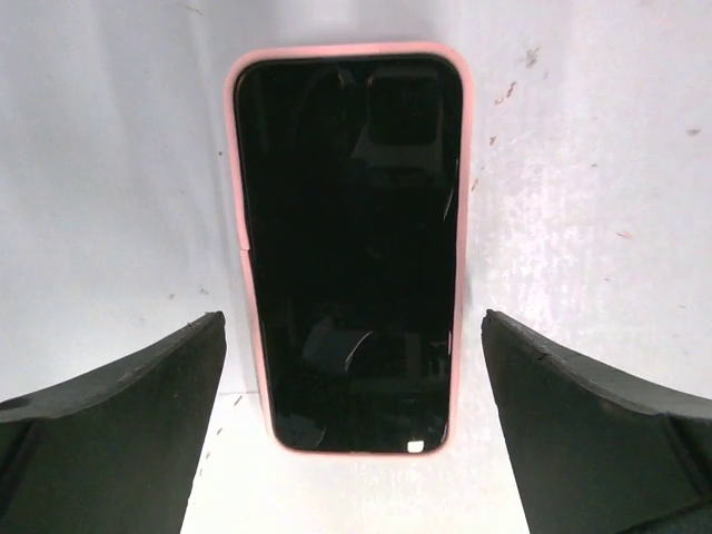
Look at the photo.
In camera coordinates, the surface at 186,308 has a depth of 16.6 cm.
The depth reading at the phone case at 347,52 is 12.6 cm.
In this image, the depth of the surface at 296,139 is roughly 13.4 cm.
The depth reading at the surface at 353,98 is 12.9 cm.
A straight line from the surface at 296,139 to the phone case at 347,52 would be 2.9 cm long.
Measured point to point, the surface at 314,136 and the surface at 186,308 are 8.3 cm apart.
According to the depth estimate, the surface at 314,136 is 13.3 cm from the camera.
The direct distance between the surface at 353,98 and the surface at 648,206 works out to 10.6 cm.
